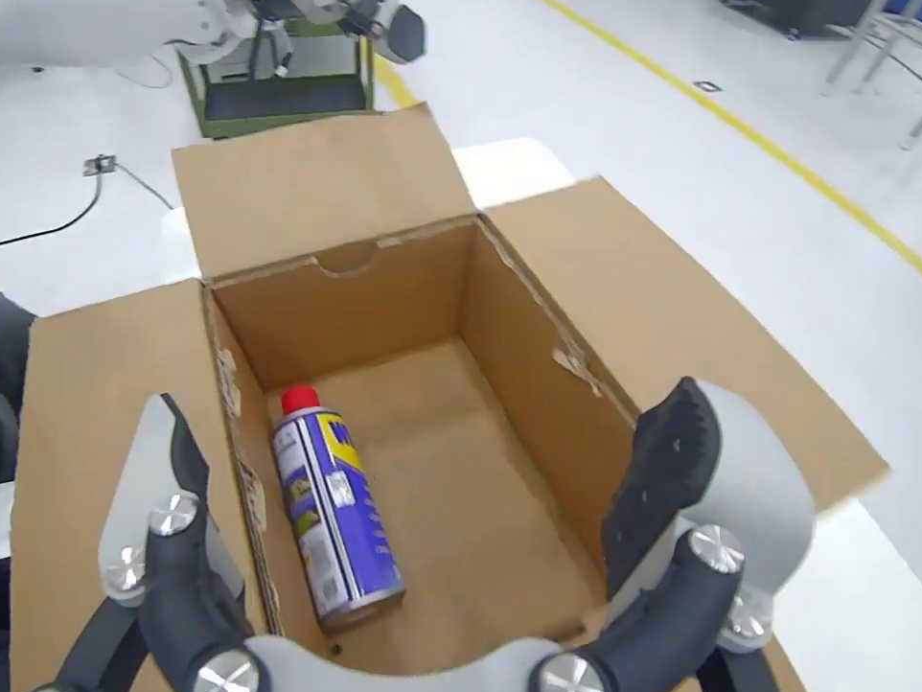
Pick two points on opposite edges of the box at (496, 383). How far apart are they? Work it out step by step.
Real span ≈ 49.2 cm
Edges: (22, 418), (796, 362)
Span in pixels = sqrt((796 - 22)^2 + (418 - 362)^2) = 776 px
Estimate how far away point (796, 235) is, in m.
1.715
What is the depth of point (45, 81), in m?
1.965
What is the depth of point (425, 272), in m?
0.413
